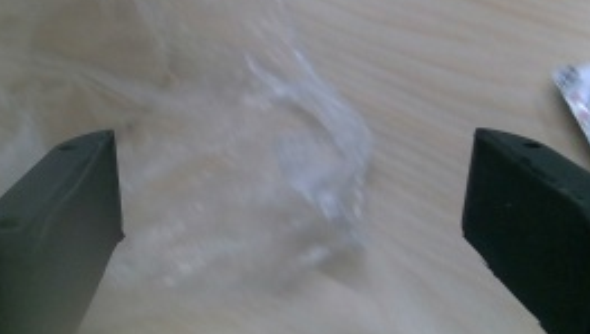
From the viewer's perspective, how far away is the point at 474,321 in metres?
0.175

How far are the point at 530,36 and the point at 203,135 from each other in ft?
0.530

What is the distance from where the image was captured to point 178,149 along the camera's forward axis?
0.201 meters

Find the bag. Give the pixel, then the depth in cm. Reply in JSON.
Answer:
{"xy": [225, 162], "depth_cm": 19.4}

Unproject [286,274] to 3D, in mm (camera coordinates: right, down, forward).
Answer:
(-4, 39, 181)

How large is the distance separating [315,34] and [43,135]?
0.141 m

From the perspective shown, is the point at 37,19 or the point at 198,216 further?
the point at 198,216

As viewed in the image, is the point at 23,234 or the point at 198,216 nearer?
the point at 23,234

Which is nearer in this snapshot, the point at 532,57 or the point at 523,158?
the point at 523,158

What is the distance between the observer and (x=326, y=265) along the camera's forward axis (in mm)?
185

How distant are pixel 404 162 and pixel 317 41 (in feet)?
0.255

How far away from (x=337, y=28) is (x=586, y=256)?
19.1cm

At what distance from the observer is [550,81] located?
0.223 m

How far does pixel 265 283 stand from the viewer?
182 mm

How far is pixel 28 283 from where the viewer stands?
63 millimetres

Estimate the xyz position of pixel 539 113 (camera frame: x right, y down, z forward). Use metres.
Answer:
(0.103, -0.023, 0.215)

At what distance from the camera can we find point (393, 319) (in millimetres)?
176

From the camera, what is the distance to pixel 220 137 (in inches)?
7.97
